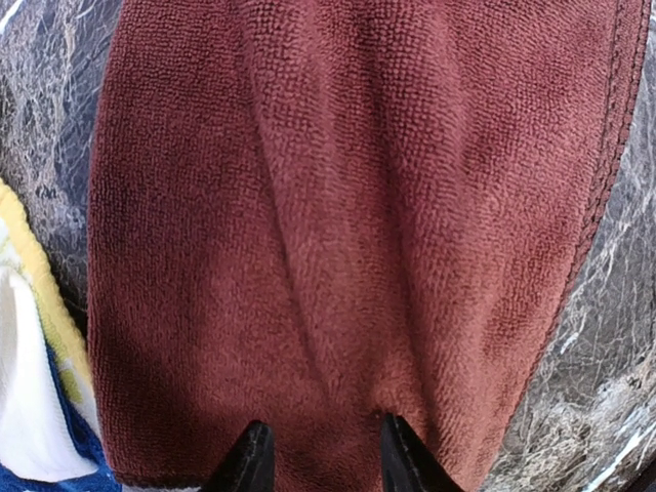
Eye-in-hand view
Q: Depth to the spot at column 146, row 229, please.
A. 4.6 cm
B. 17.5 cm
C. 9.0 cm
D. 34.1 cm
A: C. 9.0 cm
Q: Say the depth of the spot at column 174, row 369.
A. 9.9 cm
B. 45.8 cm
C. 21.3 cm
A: A. 9.9 cm
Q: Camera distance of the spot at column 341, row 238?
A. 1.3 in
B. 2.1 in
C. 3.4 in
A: C. 3.4 in
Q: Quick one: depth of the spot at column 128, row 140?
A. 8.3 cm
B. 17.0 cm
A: A. 8.3 cm
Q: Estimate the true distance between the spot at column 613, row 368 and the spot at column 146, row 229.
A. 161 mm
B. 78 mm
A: A. 161 mm
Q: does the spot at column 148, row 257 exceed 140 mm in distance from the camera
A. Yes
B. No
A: B. No
